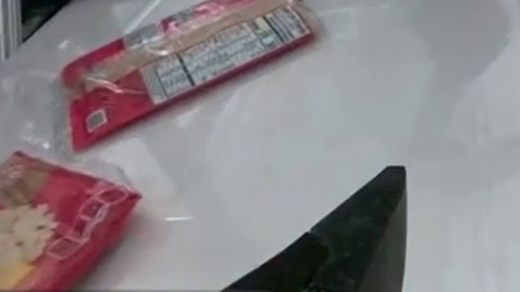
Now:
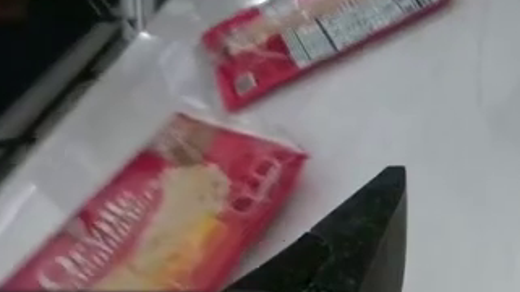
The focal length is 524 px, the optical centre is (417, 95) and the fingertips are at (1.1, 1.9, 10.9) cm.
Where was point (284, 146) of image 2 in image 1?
[118, 186]
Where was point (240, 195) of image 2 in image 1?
[62, 238]
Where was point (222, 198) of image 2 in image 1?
[43, 242]
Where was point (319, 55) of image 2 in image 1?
[176, 92]
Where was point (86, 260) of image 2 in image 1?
out of view
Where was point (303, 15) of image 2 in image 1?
[166, 50]
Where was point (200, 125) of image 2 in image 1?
[37, 164]
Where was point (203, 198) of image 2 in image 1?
[22, 242]
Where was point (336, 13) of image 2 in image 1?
[198, 49]
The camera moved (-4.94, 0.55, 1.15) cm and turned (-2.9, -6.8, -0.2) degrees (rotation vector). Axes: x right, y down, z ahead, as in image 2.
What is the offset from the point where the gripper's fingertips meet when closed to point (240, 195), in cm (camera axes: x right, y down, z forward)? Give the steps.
Match in image 1: (62, 238)
Lens distortion: small
Without the rotation = (62, 238) rotated by (2.9, 6.8, 0.2) degrees = (149, 200)
Shift in x = 149 − 240 = -91 px
Pixels from centre = 149 − 417 = -268 px
Depth = (focal length × move right − pixels from centre × move ahead) / shift = (524 × (-4.94) − (-268) × 1.15) / (-91) = (-2588.56 − (-308.2)) / (-91) = -2280.36 / (-91) = 25.1 cm
Right of the camera = (x − centre x) × depth / focal length = (240 − 417) × 25.1 / 524 = -8.5 cm
Down from the camera = (y − centre y) × depth / focal length = (195 − 95) × 25.1 / 524 = 4.8 cm
From the fingertips = (right, down, depth) − fingertips = (-8.5, 4.8, 25.1) − (1.1, 1.9, 10.9) = (-9.6, 2.9, 14.2) cm
Would closing now pinch that exact spot? no
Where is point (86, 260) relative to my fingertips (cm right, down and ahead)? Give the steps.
Match in image 1: out of view, so can't triangulate
Estimated depth ≈ 23.3 cm
Right of the camera ≈ -14.9 cm
Down from the camera ≈ 7.4 cm
From the fingertips = (right, down, depth) − fingertips = (-14.9, 7.4, 23.3) − (1.1, 1.9, 10.9) = (-16.0, 5.5, 12.4) cm
Would closing now pinch that exact spot? no
